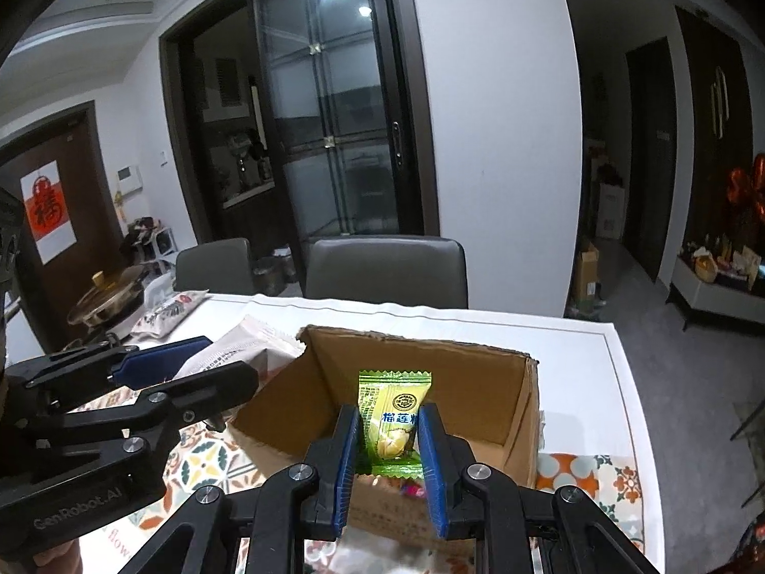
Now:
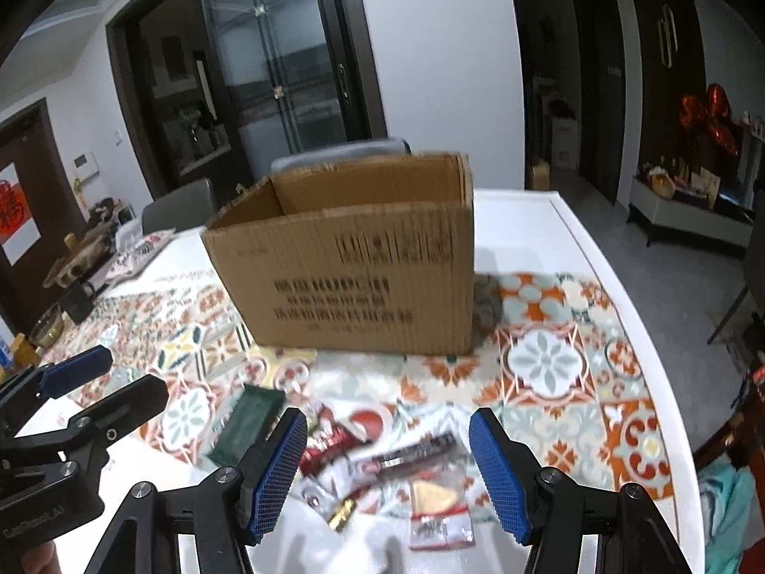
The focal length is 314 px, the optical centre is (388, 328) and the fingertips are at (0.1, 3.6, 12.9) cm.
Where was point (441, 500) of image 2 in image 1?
out of view
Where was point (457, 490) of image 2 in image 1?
out of view
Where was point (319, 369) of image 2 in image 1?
[347, 544]
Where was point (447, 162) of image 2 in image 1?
[513, 360]
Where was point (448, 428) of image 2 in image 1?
out of view
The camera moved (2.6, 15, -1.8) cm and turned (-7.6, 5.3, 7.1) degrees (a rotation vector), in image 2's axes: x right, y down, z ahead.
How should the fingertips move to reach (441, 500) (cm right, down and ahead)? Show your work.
In image 1: out of view, so can't triangulate
Depth by eye ~ 18.8 cm
Right of the camera ~ 3.6 cm
Down from the camera ~ 11.7 cm
From the fingertips = (right, down, depth) - fingertips = (3.6, 11.7, 18.8) - (0.1, 3.6, 12.9) = (3.5, 8.1, 5.9) cm
If I closed now, would that point be between the fingertips? no
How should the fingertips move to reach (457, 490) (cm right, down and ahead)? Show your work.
In image 1: out of view, so can't triangulate
Depth by eye ~ 19.4 cm
Right of the camera ~ 4.8 cm
Down from the camera ~ 11.3 cm
From the fingertips = (right, down, depth) - fingertips = (4.8, 11.3, 19.4) - (0.1, 3.6, 12.9) = (4.7, 7.7, 6.5) cm
If I closed now, would that point be between the fingertips? no
